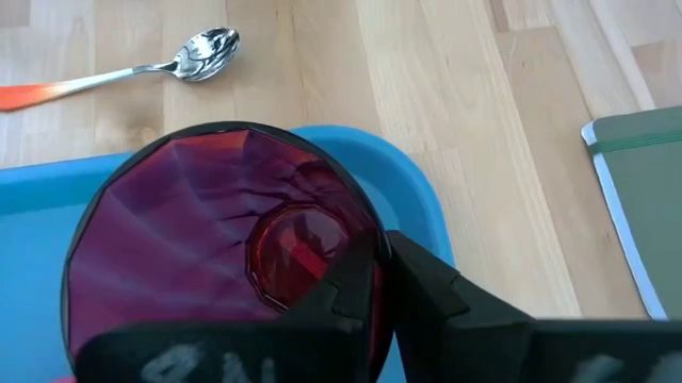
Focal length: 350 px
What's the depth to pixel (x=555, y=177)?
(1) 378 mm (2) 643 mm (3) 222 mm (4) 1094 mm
(3)
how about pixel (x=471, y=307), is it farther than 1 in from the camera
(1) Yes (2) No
(1)
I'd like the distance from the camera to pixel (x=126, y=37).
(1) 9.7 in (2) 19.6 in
(1)
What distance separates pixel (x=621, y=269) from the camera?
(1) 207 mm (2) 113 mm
(1)
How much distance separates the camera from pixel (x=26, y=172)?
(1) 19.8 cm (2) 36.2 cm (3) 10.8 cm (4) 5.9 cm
(1)
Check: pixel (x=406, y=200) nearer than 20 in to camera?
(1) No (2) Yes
(2)
